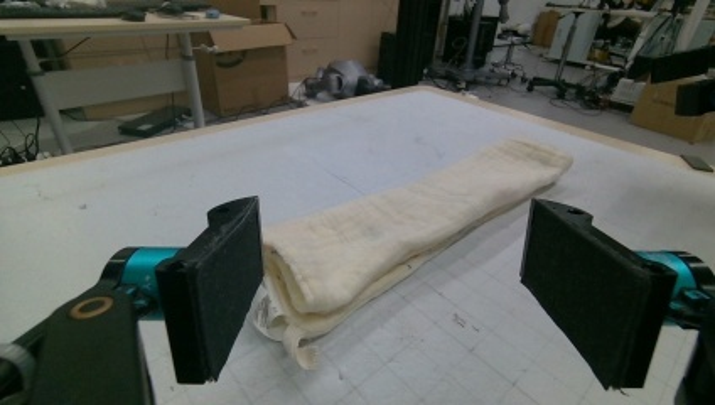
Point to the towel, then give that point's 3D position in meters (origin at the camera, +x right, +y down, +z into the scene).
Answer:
[397, 230], at (0.026, 0.018, 0.242)

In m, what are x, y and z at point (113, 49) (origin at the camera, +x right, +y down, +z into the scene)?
(-1.384, -0.867, 2.059)

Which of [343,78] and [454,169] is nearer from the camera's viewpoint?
[454,169]

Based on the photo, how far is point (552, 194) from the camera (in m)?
0.335

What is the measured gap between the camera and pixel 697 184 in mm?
372

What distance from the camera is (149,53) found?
7.143 ft

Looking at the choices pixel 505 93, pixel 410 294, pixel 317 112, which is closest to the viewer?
pixel 410 294

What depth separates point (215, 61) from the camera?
2.126 metres

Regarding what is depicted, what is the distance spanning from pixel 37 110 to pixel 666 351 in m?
2.858

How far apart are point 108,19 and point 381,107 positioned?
4.148 feet

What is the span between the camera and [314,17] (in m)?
2.858

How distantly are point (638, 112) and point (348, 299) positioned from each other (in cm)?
323.1

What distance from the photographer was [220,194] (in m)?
0.305

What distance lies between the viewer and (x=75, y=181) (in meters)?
0.311

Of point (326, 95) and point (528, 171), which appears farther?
point (326, 95)

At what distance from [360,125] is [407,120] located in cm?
6.9

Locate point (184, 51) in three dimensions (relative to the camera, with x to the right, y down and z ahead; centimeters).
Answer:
(-80.6, -70.3, 169.3)

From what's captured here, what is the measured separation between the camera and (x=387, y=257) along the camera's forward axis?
0.702 ft
